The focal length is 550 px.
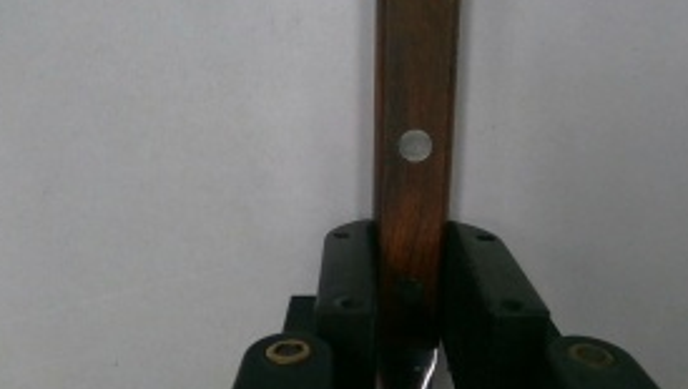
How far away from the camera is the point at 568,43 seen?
4.21 inches

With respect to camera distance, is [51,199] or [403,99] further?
[51,199]

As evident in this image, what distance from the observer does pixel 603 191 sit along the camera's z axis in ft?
0.351

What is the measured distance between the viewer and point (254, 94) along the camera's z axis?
0.108 meters

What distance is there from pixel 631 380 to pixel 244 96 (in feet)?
0.266

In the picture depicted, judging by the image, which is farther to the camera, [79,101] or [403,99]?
[79,101]

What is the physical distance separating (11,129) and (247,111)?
46 mm

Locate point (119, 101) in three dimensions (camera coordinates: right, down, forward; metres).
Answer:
(-0.044, -0.018, 0.108)

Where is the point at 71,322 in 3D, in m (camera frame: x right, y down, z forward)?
(-0.054, 0.026, 0.108)

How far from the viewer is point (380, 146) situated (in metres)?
0.084

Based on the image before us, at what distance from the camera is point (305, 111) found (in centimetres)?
10.7

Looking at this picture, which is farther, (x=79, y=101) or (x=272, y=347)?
(x=79, y=101)

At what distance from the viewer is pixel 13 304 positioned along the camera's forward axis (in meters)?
0.108

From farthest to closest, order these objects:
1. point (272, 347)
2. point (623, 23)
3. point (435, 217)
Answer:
point (623, 23) → point (435, 217) → point (272, 347)

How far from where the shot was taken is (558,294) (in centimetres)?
10.7

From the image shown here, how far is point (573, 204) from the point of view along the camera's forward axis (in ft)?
0.351

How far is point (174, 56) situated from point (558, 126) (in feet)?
0.249

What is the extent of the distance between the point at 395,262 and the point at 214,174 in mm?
42

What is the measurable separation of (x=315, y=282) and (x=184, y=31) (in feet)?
0.179

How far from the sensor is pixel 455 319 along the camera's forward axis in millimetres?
81

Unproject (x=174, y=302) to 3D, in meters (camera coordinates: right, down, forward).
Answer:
(-0.034, 0.022, 0.108)

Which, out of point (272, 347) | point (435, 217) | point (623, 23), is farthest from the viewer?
point (623, 23)
